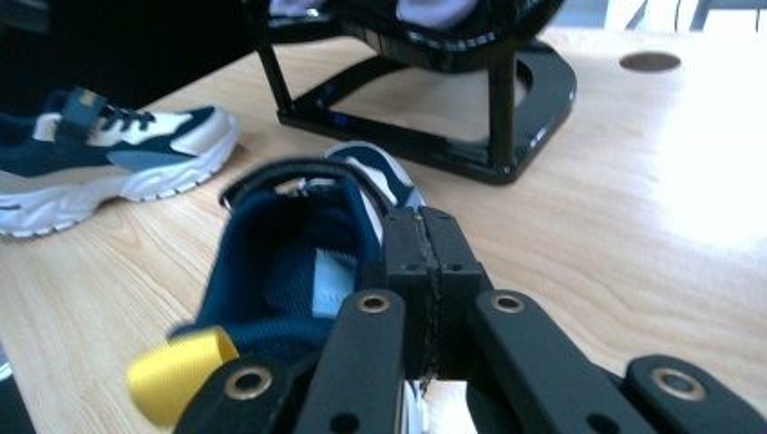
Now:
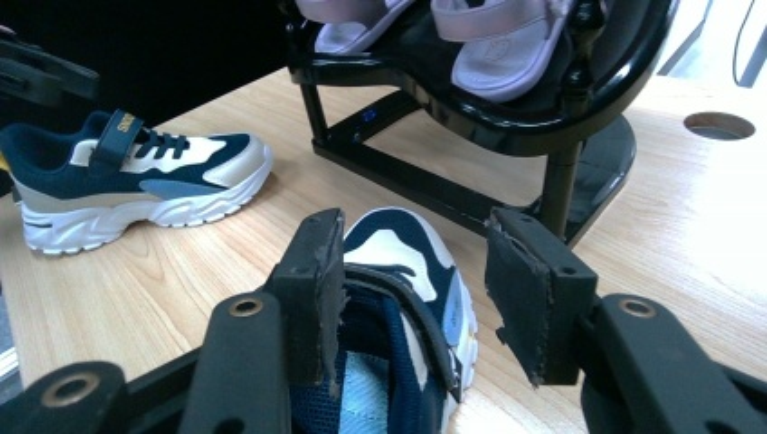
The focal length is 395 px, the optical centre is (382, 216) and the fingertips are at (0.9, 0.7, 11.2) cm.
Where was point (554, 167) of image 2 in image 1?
[496, 86]
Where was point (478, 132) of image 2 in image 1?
[425, 60]
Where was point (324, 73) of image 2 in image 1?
[280, 33]
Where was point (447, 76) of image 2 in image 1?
[393, 15]
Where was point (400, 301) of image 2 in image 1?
[357, 179]
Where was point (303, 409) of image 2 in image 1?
[277, 294]
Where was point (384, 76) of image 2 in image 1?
[336, 29]
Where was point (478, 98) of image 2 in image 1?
[423, 28]
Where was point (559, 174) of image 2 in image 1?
[501, 92]
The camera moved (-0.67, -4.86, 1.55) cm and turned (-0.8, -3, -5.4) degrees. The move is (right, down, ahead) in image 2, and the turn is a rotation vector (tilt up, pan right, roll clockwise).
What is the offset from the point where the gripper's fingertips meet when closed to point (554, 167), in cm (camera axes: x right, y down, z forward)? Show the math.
Same point in image 1: (496, 86)
Lens distortion: small
Without the rotation = (496, 86) rotated by (0.8, 3, 5.4) degrees = (532, 90)
Parallax in y = 90 − 167 = -77 px
Pixels from centre = 90 − 216 = -126 px
Depth = (focal length × move down − pixels from centre × move ahead) / parallax = (395 × (-4.86) − (-126) × 1.55) / (-77) = (-1919.7 − (-195.3)) / (-77) = -1724.4 / (-77) = 22.4 cm
Right of the camera = (x − centre x) × depth / focal length = (554 − 382) × 22.4 / 395 = 9.8 cm
Down from the camera = (y − centre y) × depth / focal length = (167 − 216) × 22.4 / 395 = -2.8 cm
From the fingertips = (right, down, depth) − fingertips = (9.8, -2.8, 22.4) − (0.9, 0.7, 11.2) = (8.9, -3.5, 11.2) cm
If I closed now, would that point be between the fingertips? no
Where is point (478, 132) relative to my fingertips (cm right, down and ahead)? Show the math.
Same point in image 1: (425, 60)
Lens distortion: small
Without the rotation = (425, 60) rotated by (0.8, 3, 5.4) degrees = (461, 58)
Parallax in y = 58 − 132 = -74 px
Pixels from centre = 58 − 216 = -158 px
Depth = (focal length × move down − pixels from centre × move ahead) / parallax = (395 × (-4.86) − (-158) × 1.55) / (-74) = (-1919.7 − (-244.9)) / (-74) = -1674.8 / (-74) = 22.6 cm
Right of the camera = (x − centre x) × depth / focal length = (478 − 382) × 22.6 / 395 = 5.5 cm
Down from the camera = (y − centre y) × depth / focal length = (132 − 216) × 22.6 / 395 = -4.8 cm
From the fingertips = (right, down, depth) − fingertips = (5.5, -4.8, 22.6) − (0.9, 0.7, 11.2) = (4.6, -5.5, 11.4) cm
If I closed now, would that point be between the fingertips? no
